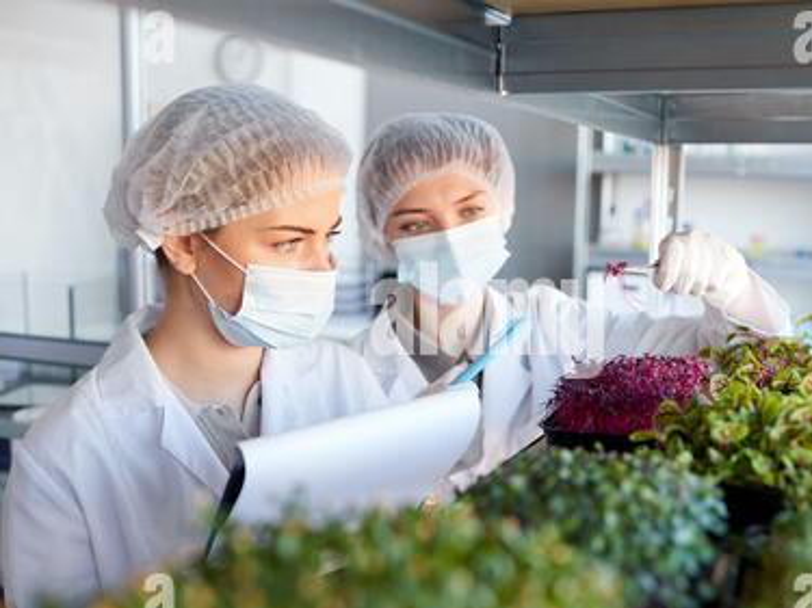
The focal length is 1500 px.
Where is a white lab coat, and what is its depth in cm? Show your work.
Pixel: (542, 358)
Endpoints: (390, 397), (780, 301)
Span in pixels = sqrt((780 - 390)^2 + (397 - 301)^2) = 402 px
Actual span: about 51.4 cm
Depth = focal length * actual span / span in pixels = 1500 * 51.4 / 402 = 191.8 cm
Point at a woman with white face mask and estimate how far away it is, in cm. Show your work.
Pixel: (535, 325)
Endpoints: (362, 230), (787, 329)
Span in pixels = sqrt((787 - 362)^2 + (329 - 230)^2) = 436 px
Actual span: about 55.1 cm
Depth = focal length * actual span / span in pixels = 1500 * 55.1 / 436 = 189.6 cm
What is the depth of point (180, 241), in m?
1.588
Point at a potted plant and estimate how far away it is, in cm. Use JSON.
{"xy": [373, 591], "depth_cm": 99.4}
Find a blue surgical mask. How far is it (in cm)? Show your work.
Pixel: (276, 306)
Endpoints: (211, 308), (334, 301)
Span in pixels = sqrt((334 - 211)^2 + (308 - 301)^2) = 123 px
Actual span: about 13.1 cm
Depth = focal length * actual span / span in pixels = 1500 * 13.1 / 123 = 159.8 cm
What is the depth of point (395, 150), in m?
1.883
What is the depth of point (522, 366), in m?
1.932
